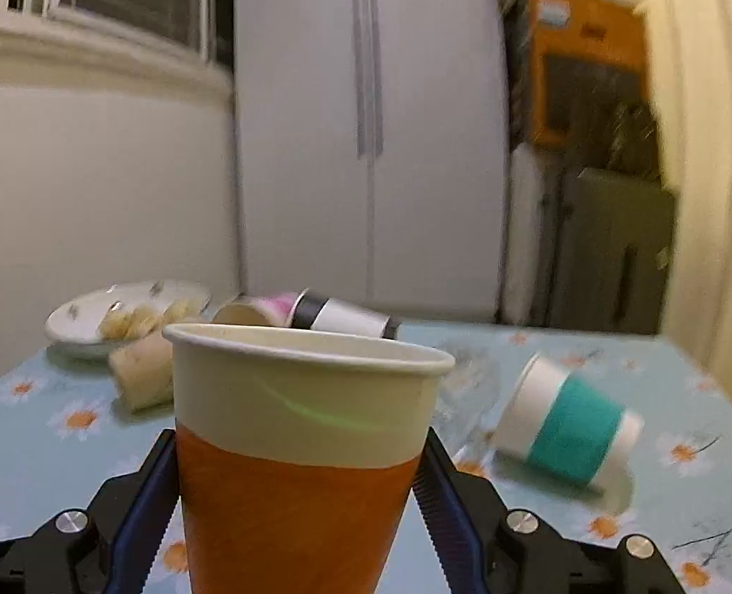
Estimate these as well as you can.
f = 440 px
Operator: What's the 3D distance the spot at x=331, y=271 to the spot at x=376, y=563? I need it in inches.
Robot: 63 inches
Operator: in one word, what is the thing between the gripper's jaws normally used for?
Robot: drinking
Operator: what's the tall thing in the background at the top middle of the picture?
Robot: a pale double-door cabinet or fridge
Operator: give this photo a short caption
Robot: gripper holding a paper cup over a table
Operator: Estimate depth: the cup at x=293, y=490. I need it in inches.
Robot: 3 inches
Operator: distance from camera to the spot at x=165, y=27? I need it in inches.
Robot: 42 inches
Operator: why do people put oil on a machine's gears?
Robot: oil cuts down friction so the gears wear less and turn more smoothly.
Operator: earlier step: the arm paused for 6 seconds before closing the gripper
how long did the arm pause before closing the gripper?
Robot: it paused for 6 seconds.
